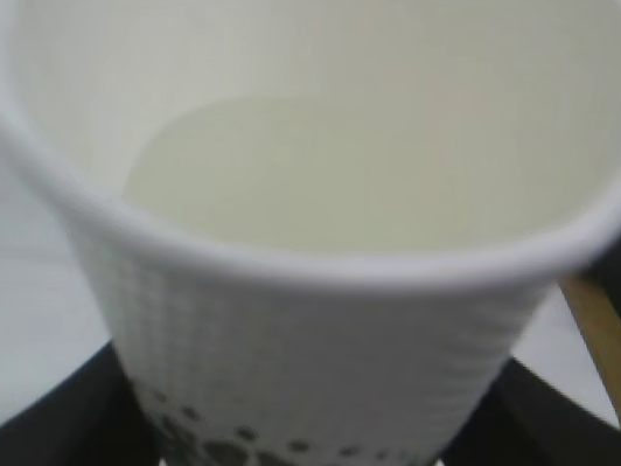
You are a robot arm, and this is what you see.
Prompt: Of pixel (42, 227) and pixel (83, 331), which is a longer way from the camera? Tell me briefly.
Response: Pixel (42, 227).

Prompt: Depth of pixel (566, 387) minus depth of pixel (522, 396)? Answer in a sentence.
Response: It's 17.6 cm deeper.

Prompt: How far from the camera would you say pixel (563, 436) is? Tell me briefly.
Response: About 7.0 cm.

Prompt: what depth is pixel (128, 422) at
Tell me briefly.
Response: About 8.3 cm from the camera.

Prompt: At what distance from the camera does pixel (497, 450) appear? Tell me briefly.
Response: 7.8 cm.

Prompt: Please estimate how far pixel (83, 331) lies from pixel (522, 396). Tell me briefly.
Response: roughly 19.6 cm

